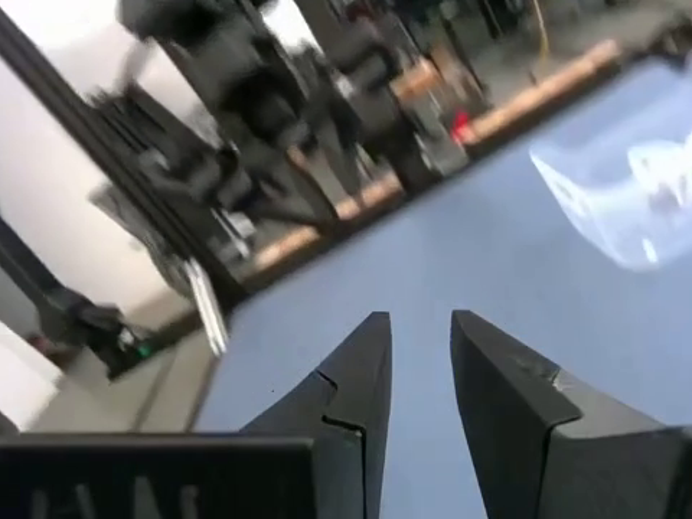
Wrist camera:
Where along the depth axis is pixel (423, 493), counting from the camera? Report lengths in m.
Answer:
The scene depth at pixel (423, 493) is 0.263 metres.
Need depth of pixel (368, 368) from the camera. Report lengths in m.
Answer:
Pixel (368, 368) appears at a camera distance of 0.076 metres.
What's the depth of pixel (663, 379) in this frame? Report lengths in m.
Answer:
The distance between the lens and pixel (663, 379) is 0.226 metres.
Where along the depth axis is pixel (211, 391), counting from the camera? Report lengths in m.
Answer:
The camera is separated from pixel (211, 391) by 0.504 metres.
Who's closer to the camera, pixel (36, 156) or pixel (263, 114)?
Answer:
In the depth comparison of pixel (36, 156) and pixel (263, 114), the closer one is pixel (263, 114).
How far away does pixel (480, 193) sit from the point where this was shot? Report lengths in m.
Answer:
Relative to the camera, pixel (480, 193) sits at a depth of 0.478 metres.
